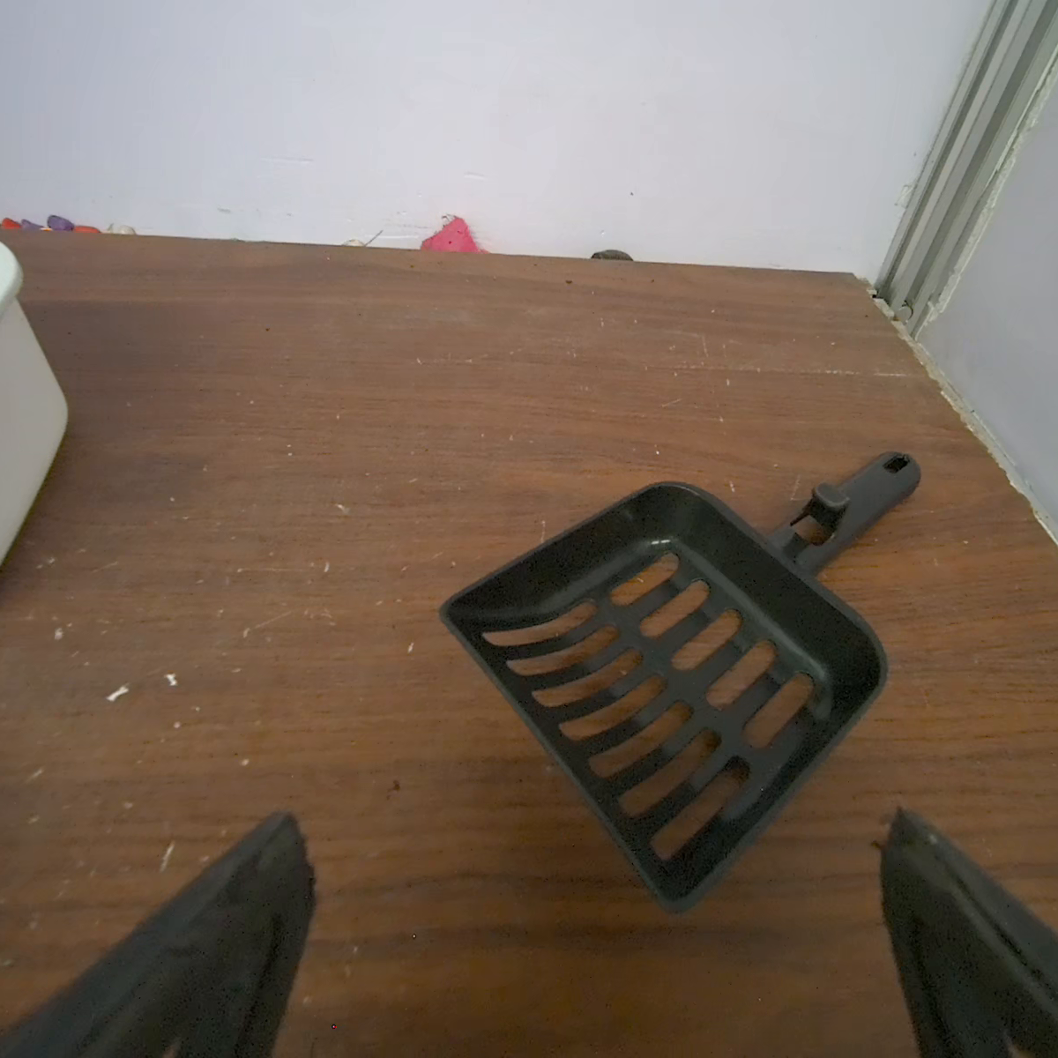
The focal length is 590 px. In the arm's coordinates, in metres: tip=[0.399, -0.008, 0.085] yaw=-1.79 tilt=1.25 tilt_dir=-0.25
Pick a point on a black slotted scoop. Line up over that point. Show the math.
Black slotted scoop: at (668, 648)
Going straight down, the gripper lands at: (566, 961)
Gap right in the picture ~ 0.032 m
Gap up in the picture ~ 0.084 m
Picture right, in the arm's axes = (cos(yaw), sin(yaw)) = (cos(-1.79), sin(-1.79)) = (-0.217, -0.976)
Picture up, in the arm's axes = (-sin(yaw), cos(yaw)) = (0.976, -0.217)
Move = gap right * picture right + gap up * picture up = 0.032 * (-0.217, -0.976) + 0.084 * (0.976, -0.217) = (0.075, -0.049) m
Target = tip + move = (0.399, -0.008) + (0.075, -0.049) = (0.474, -0.057) m
Length of the move = sqrt(0.075**2 + (-0.049)**2) = 0.090 m
Lined up before the move (within 0.02 m)? 0.090 >= 0.02, so no
